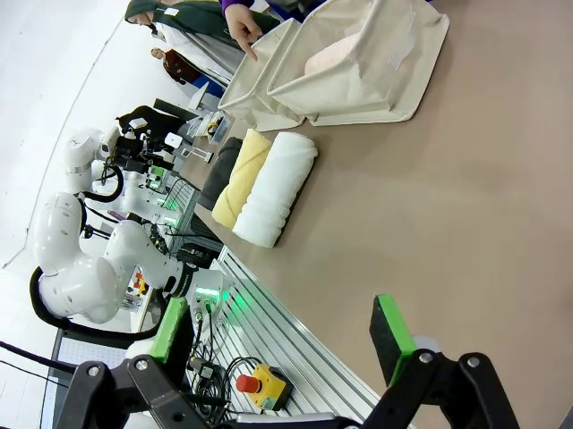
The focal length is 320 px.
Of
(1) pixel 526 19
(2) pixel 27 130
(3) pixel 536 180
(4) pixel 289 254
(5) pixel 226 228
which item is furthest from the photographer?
(2) pixel 27 130

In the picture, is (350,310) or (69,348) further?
(69,348)

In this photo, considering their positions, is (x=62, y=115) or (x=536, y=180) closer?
(x=536, y=180)

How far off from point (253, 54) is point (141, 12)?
1.545 metres

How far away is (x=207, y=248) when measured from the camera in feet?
7.026

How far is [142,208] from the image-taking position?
7.114 ft

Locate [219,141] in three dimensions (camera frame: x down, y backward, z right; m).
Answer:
(-0.540, -2.120, -0.458)

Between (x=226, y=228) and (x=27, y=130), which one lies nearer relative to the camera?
(x=226, y=228)

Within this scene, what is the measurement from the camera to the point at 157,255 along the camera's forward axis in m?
0.924

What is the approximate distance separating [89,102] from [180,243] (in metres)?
3.943

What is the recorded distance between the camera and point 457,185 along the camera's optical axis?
32.0 cm

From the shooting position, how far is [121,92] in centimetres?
451.4

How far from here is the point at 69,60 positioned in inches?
152.82

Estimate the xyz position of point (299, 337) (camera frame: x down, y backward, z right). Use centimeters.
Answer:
(25.0, -66.7, 2.6)

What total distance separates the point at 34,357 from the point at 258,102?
0.725m

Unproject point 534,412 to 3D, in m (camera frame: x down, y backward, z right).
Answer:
(0.152, -0.168, 0.197)

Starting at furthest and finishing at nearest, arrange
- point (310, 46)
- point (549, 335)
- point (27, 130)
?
point (27, 130), point (310, 46), point (549, 335)

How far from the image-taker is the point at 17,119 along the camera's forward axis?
11.925 feet

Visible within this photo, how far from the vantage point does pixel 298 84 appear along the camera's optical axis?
47.1 cm

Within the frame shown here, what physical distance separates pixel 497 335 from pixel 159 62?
5.708 metres

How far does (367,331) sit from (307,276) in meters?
0.150

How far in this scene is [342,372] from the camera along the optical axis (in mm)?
534

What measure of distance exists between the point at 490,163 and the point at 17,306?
16.295 feet
